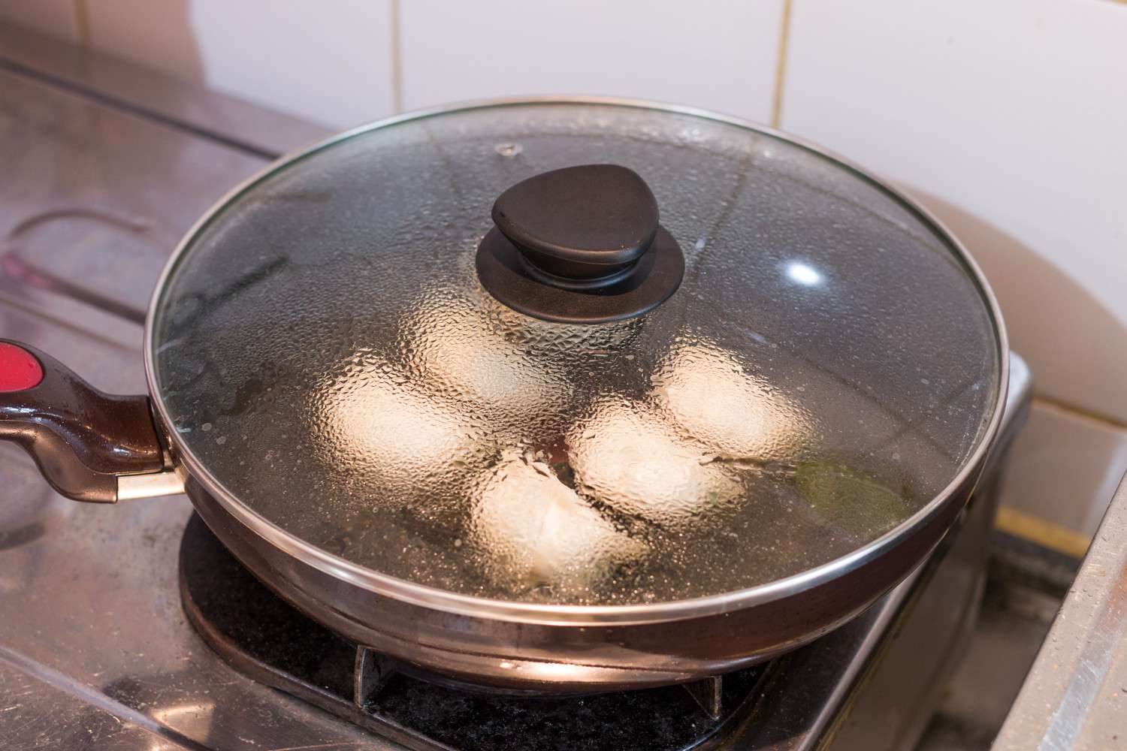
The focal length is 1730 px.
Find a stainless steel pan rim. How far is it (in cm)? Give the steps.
Position in the image: (570, 609)
Endpoints: (164, 426), (996, 433)
Span in the image = √((996 − 164)² + (433 − 426)²) = 832 px
Physical span ≈ 25.8 cm
Distance from the camera = focal length × physical span ÷ span in the image = 1730 × 25.8 ÷ 832 = 53.6 cm
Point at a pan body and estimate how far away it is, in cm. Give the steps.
Position in the image: (565, 626)
Endpoints: (261, 579), (930, 552)
Span in the image = √((930 − 261)² + (579 − 552)²) = 670 px
Physical span ≈ 21.2 cm
Distance from the camera = focal length × physical span ÷ span in the image = 1730 × 21.2 ÷ 670 = 54.7 cm
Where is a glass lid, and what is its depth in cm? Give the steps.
Position in the image: (576, 351)
Endpoints: (150, 345), (995, 365)
Span in the image = √((995 − 150)² + (365 − 345)²) = 845 px
Physical span ≈ 29.3 cm
Distance from the camera = focal length × physical span ÷ span in the image = 1730 × 29.3 ÷ 845 = 60.0 cm
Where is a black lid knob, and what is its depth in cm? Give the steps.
Position in the image: (581, 245)
Endpoints: (479, 245), (680, 248)
Span in the image = √((680 − 479)² + (248 − 245)²) = 201 px
Physical span ≈ 7.0 cm
Distance from the camera = focal length × physical span ÷ span in the image = 1730 × 7.0 ÷ 201 = 60.2 cm
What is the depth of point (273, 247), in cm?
65.6
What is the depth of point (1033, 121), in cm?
74.3
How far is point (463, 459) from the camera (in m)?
0.570
